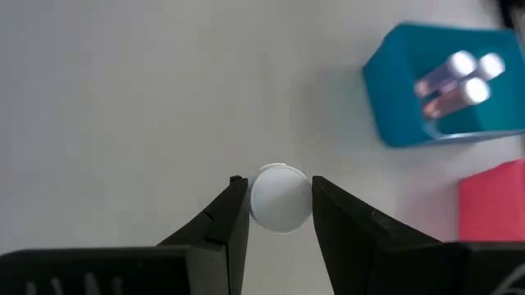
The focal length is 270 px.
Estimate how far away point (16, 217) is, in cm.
19.1
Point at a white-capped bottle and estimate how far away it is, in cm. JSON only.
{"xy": [280, 199], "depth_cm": 10.2}
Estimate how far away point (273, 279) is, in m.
0.225
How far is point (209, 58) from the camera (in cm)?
26.6
